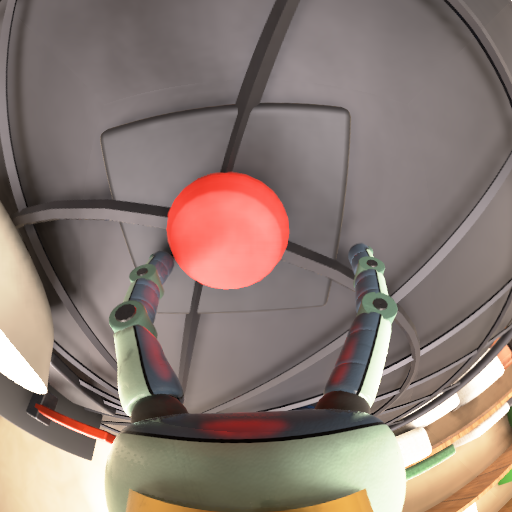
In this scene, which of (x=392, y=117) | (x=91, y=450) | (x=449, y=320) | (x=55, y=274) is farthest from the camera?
(x=91, y=450)

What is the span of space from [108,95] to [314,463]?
130 mm

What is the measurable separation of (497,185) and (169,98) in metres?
0.187

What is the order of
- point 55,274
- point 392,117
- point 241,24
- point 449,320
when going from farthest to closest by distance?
point 449,320
point 55,274
point 392,117
point 241,24

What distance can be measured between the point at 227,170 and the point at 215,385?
0.663ft

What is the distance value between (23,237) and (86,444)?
17.32 inches

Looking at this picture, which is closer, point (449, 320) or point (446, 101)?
point (446, 101)

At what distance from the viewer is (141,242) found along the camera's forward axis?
9.1 centimetres

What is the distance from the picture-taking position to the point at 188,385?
0.646ft

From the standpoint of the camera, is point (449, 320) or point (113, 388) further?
point (113, 388)

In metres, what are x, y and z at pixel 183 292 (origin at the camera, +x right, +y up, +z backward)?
(-0.036, -0.018, -0.108)

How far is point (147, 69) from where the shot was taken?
62 millimetres

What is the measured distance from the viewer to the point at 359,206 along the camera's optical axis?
10.1cm

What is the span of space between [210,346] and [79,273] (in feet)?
0.354

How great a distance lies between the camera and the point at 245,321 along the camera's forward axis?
0.141 meters

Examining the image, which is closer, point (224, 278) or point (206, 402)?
point (224, 278)

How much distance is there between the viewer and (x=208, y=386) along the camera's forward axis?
19.7 centimetres

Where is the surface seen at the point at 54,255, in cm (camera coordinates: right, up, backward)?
(-13.5, 0.0, -10.8)

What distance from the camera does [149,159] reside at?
0.072m

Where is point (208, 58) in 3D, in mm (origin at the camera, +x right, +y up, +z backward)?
(-19, 78, -63)

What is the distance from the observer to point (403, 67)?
0.061 meters

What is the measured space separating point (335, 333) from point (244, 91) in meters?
0.160

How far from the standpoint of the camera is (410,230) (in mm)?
109
